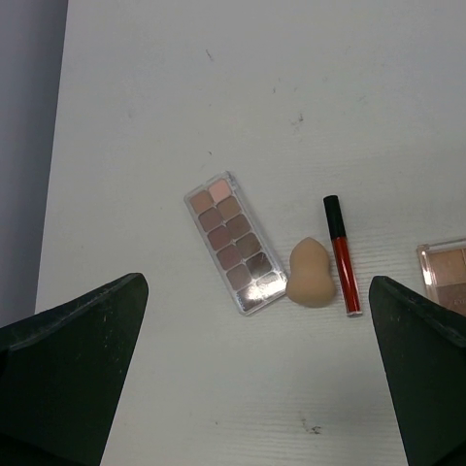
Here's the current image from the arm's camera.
[request] If your gaze crosses the photo side to side and lands on the long eyeshadow palette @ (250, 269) earlier than the red lipstick, which edge is it heading toward, left or right?
(a) left
(b) right
[reply] (b)
[request] Starting above the red lipstick, does the gripper need to move right in the image to reach the long eyeshadow palette?
(a) no
(b) yes
[reply] (a)
